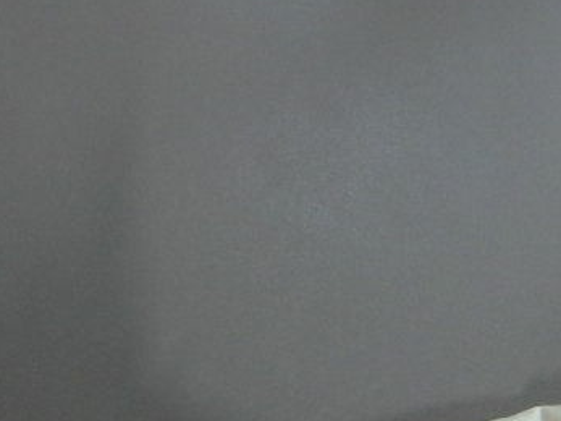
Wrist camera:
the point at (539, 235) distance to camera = 25.5 centimeters
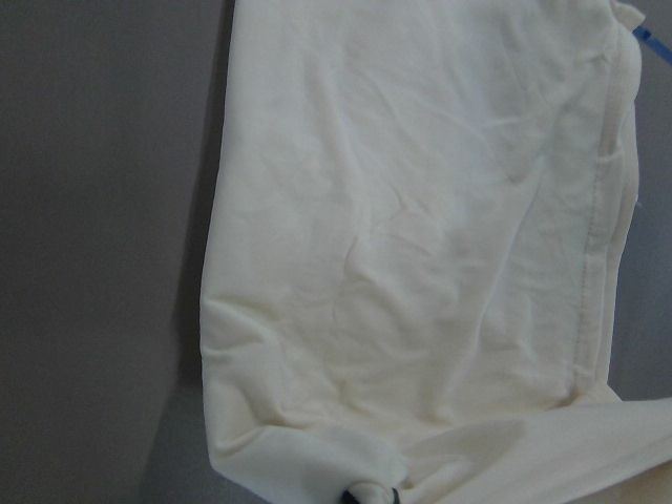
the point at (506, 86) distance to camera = 30.1 centimeters
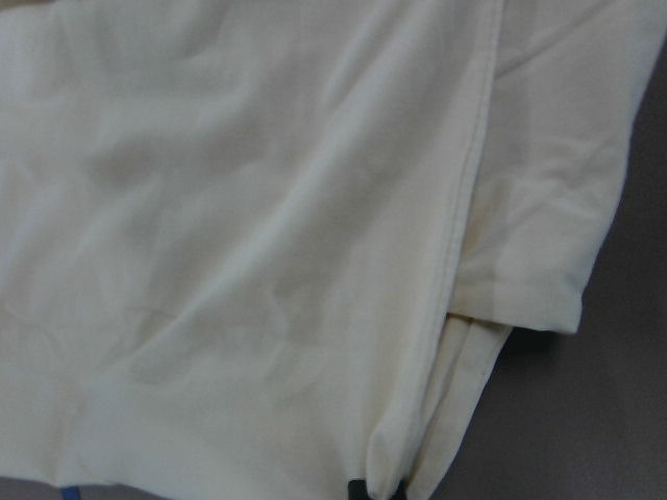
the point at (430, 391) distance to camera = 16.0 centimeters
